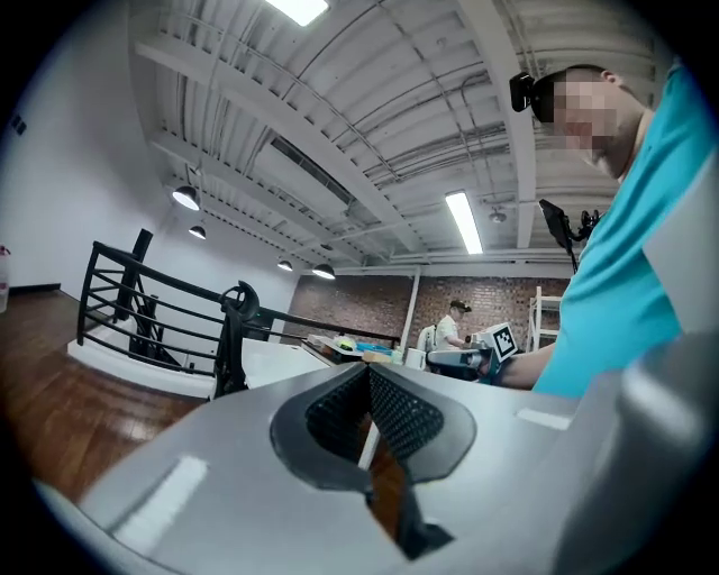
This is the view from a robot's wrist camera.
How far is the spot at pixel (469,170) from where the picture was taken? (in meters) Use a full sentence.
From the viewpoint of this photo, the spot at pixel (469,170) is 1.71 m away.
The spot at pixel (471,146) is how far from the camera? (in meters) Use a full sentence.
The distance between the camera and the spot at pixel (471,146) comes out to 1.43 m.
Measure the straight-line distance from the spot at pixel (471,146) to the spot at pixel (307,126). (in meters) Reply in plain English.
Straight-line distance, the spot at pixel (471,146) to the spot at pixel (307,126): 1.95 m.
